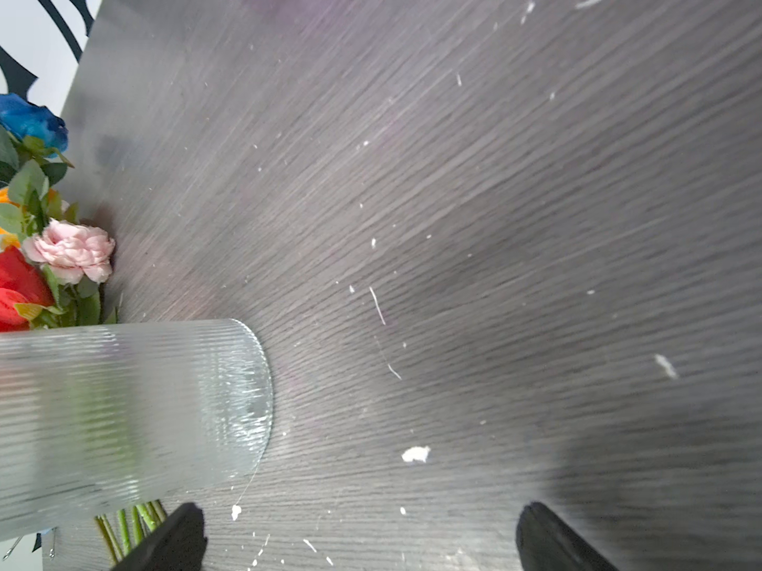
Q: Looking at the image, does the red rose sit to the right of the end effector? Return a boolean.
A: false
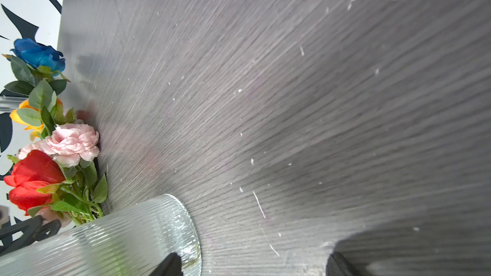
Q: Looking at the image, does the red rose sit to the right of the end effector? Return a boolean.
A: false
